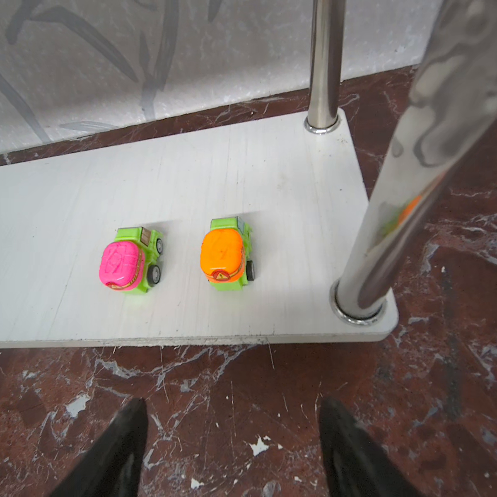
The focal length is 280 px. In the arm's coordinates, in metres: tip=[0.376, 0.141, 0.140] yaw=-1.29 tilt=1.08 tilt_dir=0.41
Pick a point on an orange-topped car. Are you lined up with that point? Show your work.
Orange-topped car: pixel (227, 266)
Spot straight below the gripper: (270, 433)
Offset right in the picture: about -0.008 m
Offset up in the picture: about 0.075 m
Picture right, in the arm's axes = (cos(yaw), sin(yaw)) = (cos(-1.29), sin(-1.29)) = (0.277, -0.961)
Picture up, in the arm's axes = (-sin(yaw), cos(yaw)) = (0.961, 0.277)
Move = offset right * picture right + offset up * picture up = -0.008 * (0.277, -0.961) + 0.075 * (0.961, 0.277) = (0.070, 0.028) m
Goal = tip + move = (0.376, 0.141) + (0.070, 0.028) = (0.446, 0.169) m
Length of the move = sqrt(0.070^2 + 0.028^2) = 0.075 m
Lined up (within 0.02 m)? 0.075 >= 0.02, so no
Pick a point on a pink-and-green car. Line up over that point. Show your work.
Pink-and-green car: pixel (128, 268)
Spot straight below the gripper: (270, 433)
Offset right in the picture: about -0.076 m
Offset up in the picture: about 0.085 m
Picture right, in the arm's axes = (cos(yaw), sin(yaw)) = (cos(-1.29), sin(-1.29)) = (0.277, -0.961)
Picture up, in the arm's axes = (-sin(yaw), cos(yaw)) = (0.961, 0.277)
Move = offset right * picture right + offset up * picture up = -0.076 * (0.277, -0.961) + 0.085 * (0.961, 0.277) = (0.061, 0.097) m
Goal = tip + move = (0.376, 0.141) + (0.061, 0.097) = (0.437, 0.238) m
Length of the move = sqrt(0.061^2 + 0.097^2) = 0.115 m
Lined up before the move (within 0.02 m)? 0.115 >= 0.02, so no
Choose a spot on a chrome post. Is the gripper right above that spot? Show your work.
Chrome post: pixel (321, 121)
Spot straight below the gripper: (270, 433)
Offset right in the picture: about 0.074 m
Offset up in the picture: about 0.216 m
Picture right, in the arm's axes = (cos(yaw), sin(yaw)) = (cos(-1.29), sin(-1.29)) = (0.277, -0.961)
Picture up, in the arm's axes = (-sin(yaw), cos(yaw)) = (0.961, 0.277)
Move = offset right * picture right + offset up * picture up = 0.074 * (0.277, -0.961) + 0.216 * (0.961, 0.277) = (0.228, -0.011) m
Goal = tip + move = (0.376, 0.141) + (0.228, -0.011) = (0.604, 0.130) m
Length of the move = sqrt(0.228^2 + (-0.011)^2) = 0.228 m
Lined up (within 0.02 m)? 0.228 >= 0.02, so no
